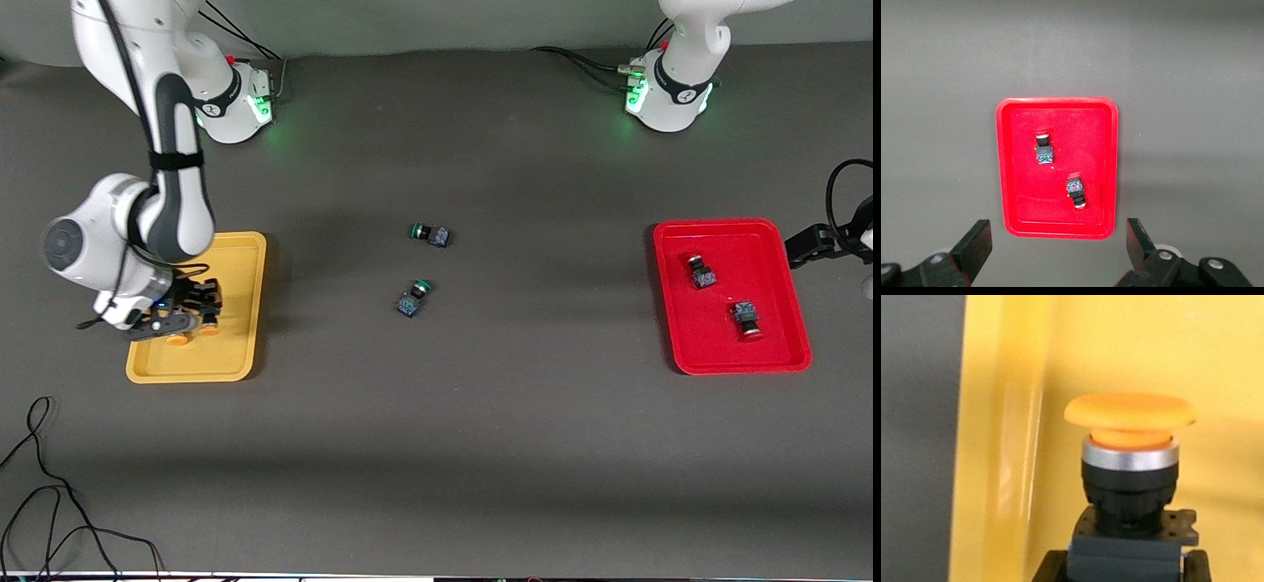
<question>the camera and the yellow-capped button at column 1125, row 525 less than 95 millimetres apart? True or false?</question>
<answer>false</answer>
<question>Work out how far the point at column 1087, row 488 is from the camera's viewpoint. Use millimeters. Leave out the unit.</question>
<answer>148</answer>
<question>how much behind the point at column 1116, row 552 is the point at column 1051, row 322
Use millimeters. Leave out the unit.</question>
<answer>69</answer>
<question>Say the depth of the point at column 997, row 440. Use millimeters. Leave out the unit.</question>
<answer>205</answer>
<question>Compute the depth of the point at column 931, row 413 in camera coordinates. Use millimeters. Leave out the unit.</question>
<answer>243</answer>
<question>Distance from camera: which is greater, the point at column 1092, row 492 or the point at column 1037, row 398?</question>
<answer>point at column 1037, row 398</answer>
